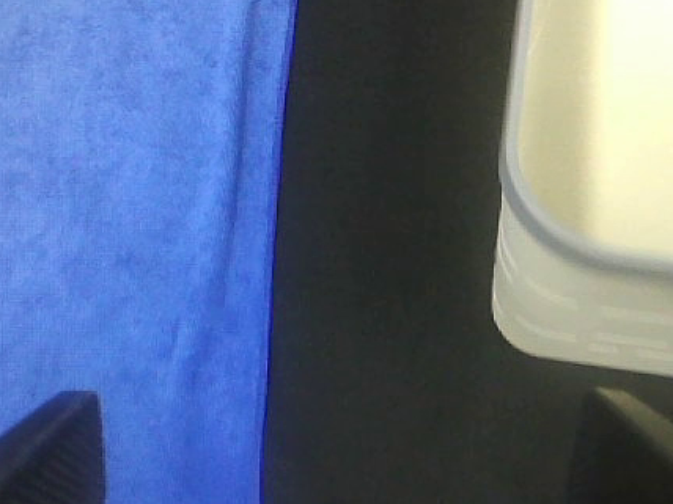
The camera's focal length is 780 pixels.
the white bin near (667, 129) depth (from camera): 543 mm
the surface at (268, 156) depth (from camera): 557 mm
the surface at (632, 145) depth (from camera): 540 mm
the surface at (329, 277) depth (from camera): 523 mm
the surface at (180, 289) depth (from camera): 525 mm
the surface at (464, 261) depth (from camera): 521 mm
